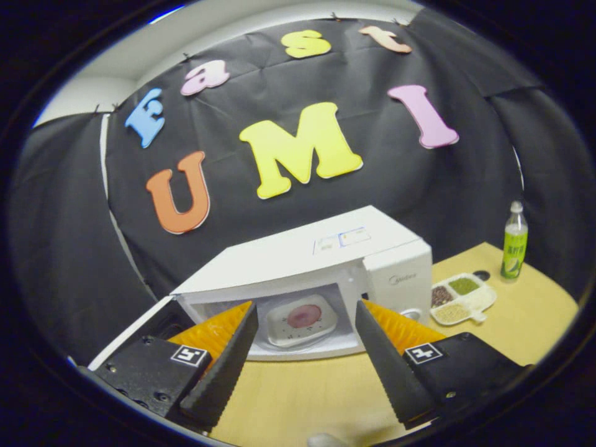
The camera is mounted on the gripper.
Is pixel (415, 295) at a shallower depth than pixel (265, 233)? Yep.
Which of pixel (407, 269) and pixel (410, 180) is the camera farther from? Pixel (410, 180).
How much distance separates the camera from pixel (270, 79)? 55.9cm.
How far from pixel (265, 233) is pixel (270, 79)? 66.9cm.
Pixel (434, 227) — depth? 57.3cm.
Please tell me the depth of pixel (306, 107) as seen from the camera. 57.4cm.
